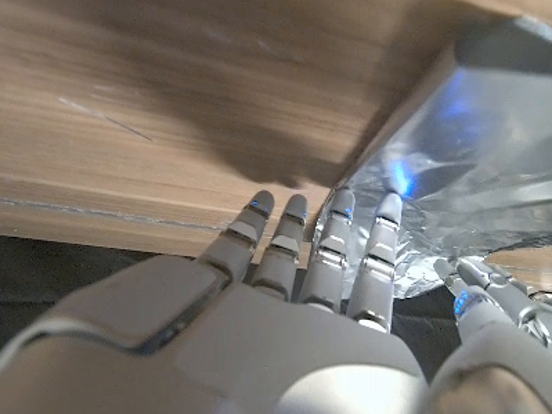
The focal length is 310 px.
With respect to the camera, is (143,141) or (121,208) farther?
(121,208)

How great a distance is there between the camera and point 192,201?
27.3cm

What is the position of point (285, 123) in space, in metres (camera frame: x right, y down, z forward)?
(0.006, -0.033, 0.141)

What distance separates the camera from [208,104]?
13.8 cm

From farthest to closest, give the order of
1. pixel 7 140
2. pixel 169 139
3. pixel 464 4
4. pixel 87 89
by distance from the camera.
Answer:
pixel 7 140
pixel 169 139
pixel 87 89
pixel 464 4

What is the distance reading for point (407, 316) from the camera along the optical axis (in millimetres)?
610

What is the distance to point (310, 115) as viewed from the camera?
0.131 meters

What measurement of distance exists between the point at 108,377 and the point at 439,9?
10.4 cm

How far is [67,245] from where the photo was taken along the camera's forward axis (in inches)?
23.66

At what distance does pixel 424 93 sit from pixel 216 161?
0.123 meters

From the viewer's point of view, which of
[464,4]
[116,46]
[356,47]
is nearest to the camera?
[464,4]

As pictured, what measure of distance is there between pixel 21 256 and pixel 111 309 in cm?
64.9

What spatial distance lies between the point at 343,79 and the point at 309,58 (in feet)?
0.046

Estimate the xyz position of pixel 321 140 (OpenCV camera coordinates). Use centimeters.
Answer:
(2.3, -2.9, 14.8)

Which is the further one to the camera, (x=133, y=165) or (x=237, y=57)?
(x=133, y=165)

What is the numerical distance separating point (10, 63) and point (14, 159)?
0.400 feet

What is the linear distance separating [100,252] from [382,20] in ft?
2.031

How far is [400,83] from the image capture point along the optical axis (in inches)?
4.10

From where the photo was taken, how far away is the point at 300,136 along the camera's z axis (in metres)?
0.148

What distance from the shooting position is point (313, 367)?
0.197 feet

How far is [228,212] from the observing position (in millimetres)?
292

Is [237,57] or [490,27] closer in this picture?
[490,27]

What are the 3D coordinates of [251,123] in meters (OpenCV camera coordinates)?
(-0.009, -0.034, 0.146)
